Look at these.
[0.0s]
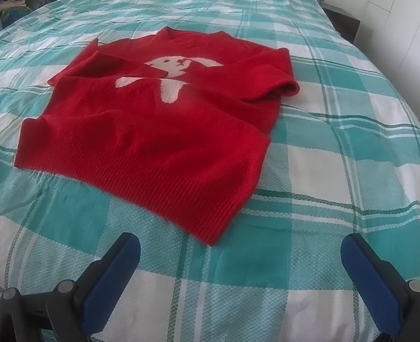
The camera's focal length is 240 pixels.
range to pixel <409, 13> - 81.4 centimetres
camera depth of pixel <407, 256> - 17.1 centimetres
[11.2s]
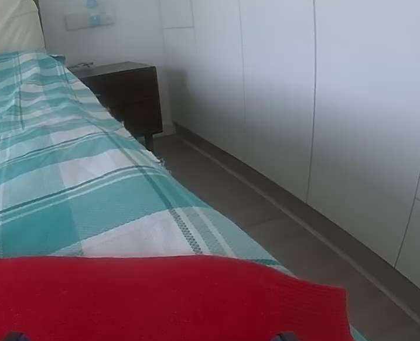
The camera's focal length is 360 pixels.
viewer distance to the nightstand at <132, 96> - 157.3 centimetres
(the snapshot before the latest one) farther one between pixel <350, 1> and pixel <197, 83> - Pixel <350, 1>
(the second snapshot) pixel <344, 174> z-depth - 98.0 centimetres
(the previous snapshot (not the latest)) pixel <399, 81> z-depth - 102.0 centimetres
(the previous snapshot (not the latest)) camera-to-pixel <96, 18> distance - 64.0 centimetres
